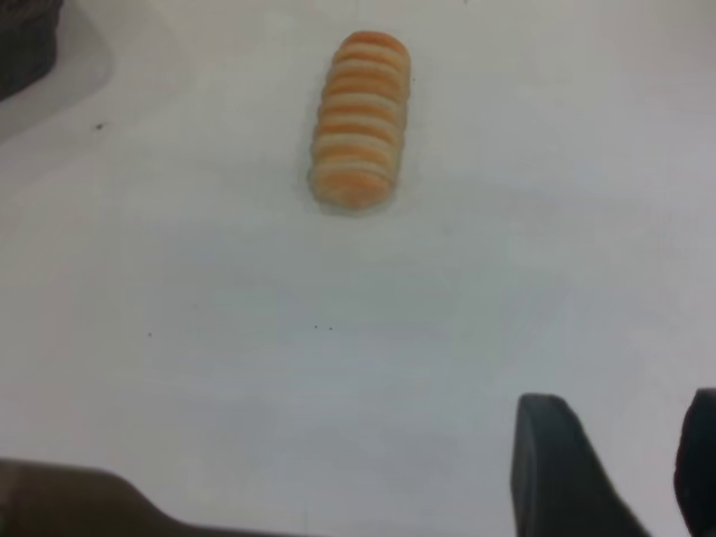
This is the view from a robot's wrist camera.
Operator: Say the depth of the long bread seen at column 359, row 120. [centimeters] Tell me briefly.
Robot: About 47.0 cm from the camera.
Operator: Give me the depth of pixel column 406, row 410. [centimeters] Tell me briefly.
Robot: It's about 42.0 cm away.
Operator: Which is at less depth: pixel column 30, row 60 or pixel column 584, row 31? Tell me briefly.
Robot: Pixel column 30, row 60 sits closer.
Operator: closer to camera: pixel column 597, row 376 or pixel column 109, row 36? Tell me briefly.
Robot: The nearer one is pixel column 597, row 376.
